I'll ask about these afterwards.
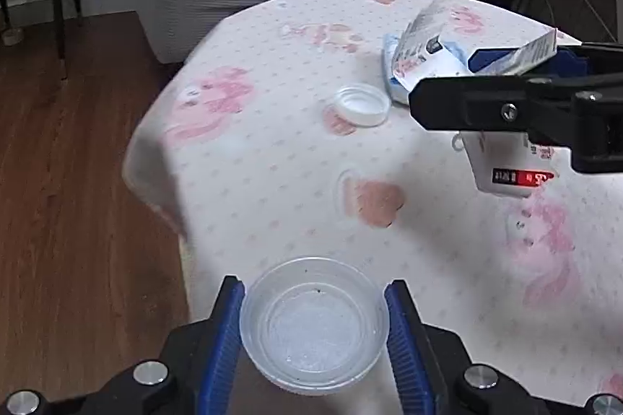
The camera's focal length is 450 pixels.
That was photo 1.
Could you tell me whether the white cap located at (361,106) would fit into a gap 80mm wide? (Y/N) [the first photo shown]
Y
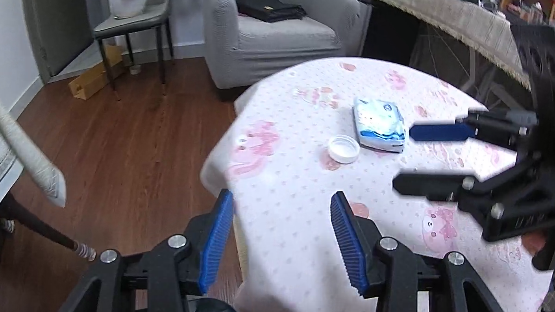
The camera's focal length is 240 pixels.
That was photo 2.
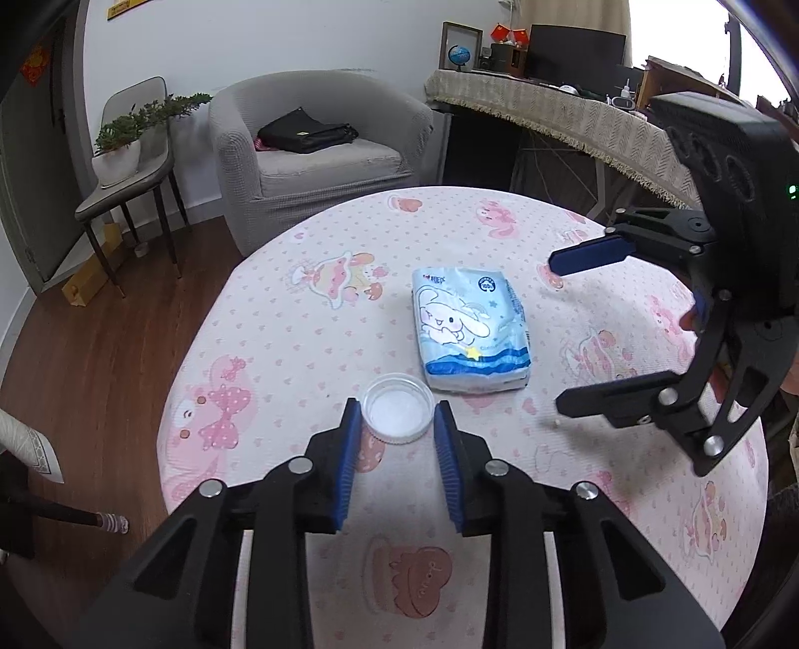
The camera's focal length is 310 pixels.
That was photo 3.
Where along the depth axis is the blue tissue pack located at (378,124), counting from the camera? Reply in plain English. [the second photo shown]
Close to 250mm.
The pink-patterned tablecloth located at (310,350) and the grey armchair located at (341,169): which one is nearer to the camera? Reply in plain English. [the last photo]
It looks like the pink-patterned tablecloth is nearer.
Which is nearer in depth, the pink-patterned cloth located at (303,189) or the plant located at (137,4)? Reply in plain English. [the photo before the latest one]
The pink-patterned cloth is nearer.
